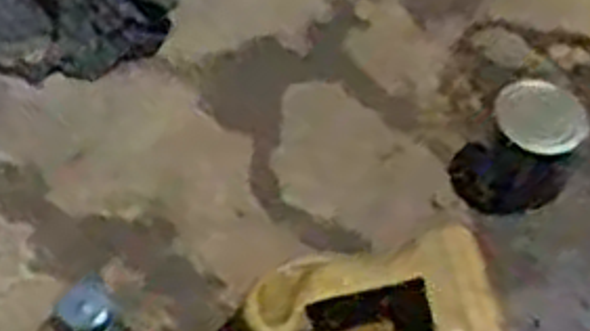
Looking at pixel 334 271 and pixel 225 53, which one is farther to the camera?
pixel 225 53

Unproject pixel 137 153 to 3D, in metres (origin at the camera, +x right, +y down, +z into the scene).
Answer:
(-0.125, -0.009, 1.067)

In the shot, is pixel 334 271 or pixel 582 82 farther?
pixel 582 82

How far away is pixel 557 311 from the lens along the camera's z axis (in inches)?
38.89

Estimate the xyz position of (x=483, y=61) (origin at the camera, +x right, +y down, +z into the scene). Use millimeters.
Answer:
(157, -87, 1153)

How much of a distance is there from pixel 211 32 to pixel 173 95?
0.249 ft

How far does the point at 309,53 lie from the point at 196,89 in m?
0.106

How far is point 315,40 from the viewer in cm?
116.1

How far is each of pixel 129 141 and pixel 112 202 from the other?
0.052m

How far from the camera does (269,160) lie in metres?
1.073

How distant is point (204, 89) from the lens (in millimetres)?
1118

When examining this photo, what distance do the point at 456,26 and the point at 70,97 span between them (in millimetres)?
360

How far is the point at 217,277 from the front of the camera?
1.020m

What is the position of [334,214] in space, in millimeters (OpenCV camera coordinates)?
(30, 38, 1043)

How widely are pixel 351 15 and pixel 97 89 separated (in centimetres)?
23.8

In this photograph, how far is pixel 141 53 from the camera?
3.710ft

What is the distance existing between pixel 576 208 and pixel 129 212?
0.337 meters

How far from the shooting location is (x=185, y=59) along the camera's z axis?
113.6cm

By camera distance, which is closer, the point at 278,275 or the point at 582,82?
the point at 278,275

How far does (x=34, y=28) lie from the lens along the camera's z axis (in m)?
1.156

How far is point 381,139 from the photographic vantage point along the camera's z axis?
1096 mm
